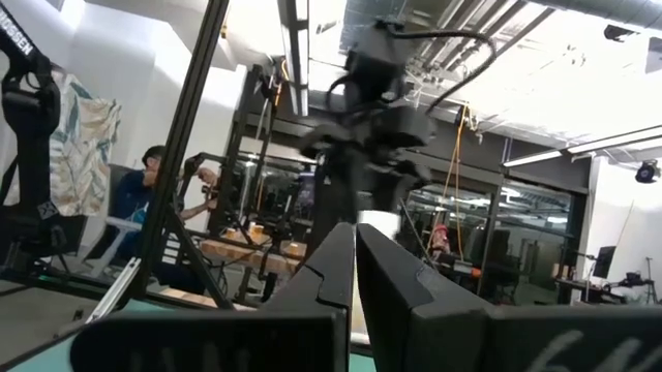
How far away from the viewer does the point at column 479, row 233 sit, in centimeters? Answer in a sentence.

From the viewpoint of this photo, the point at column 479, row 233 is 433.1 centimeters away.

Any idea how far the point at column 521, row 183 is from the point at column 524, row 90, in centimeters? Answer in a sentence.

From the point at column 521, row 183 to the point at column 524, row 90 it is 144.2 centimeters.

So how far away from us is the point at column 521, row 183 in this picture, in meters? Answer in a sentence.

In camera coordinates, the point at column 521, row 183 has a depth of 4.443 meters.

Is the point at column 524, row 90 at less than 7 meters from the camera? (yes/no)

yes

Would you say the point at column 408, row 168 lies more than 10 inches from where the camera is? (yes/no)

yes

